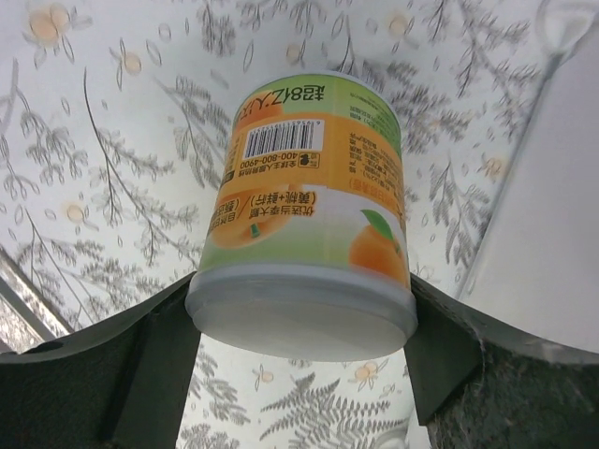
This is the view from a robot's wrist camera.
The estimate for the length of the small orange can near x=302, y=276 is ten centimetres.
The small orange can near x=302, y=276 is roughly six centimetres across.
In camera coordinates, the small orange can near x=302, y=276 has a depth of nine centimetres.
